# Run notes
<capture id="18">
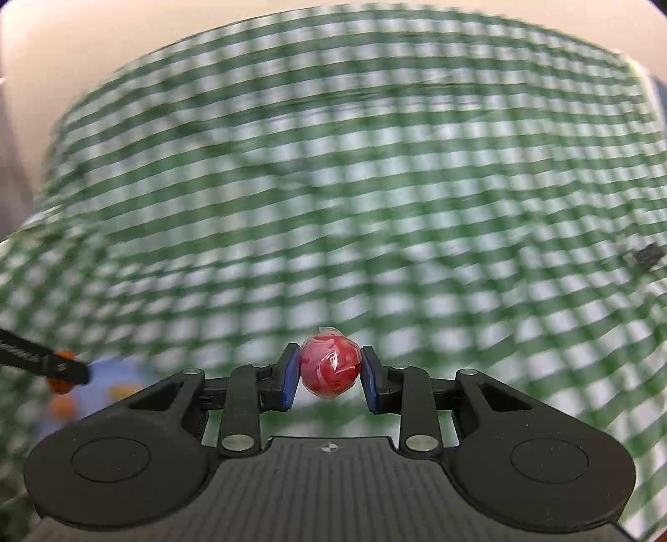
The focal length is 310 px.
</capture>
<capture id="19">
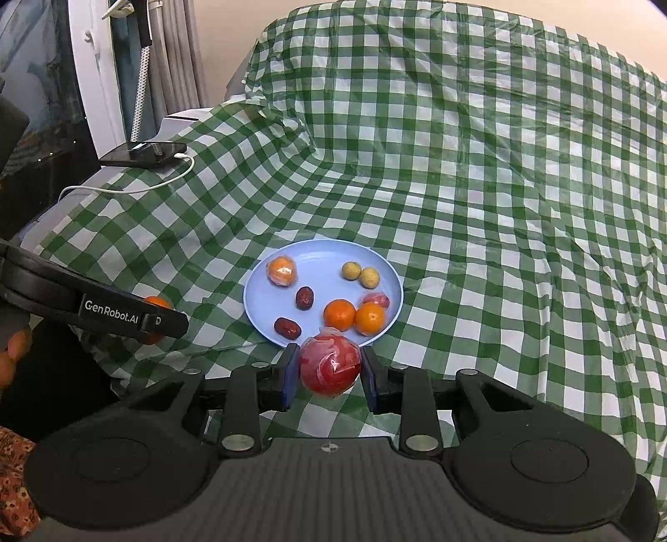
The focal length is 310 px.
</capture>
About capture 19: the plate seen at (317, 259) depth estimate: 0.45 meters
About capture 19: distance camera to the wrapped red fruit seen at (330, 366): 0.13 meters
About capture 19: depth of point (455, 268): 0.44 meters
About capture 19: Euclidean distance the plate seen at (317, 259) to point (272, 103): 0.46 meters
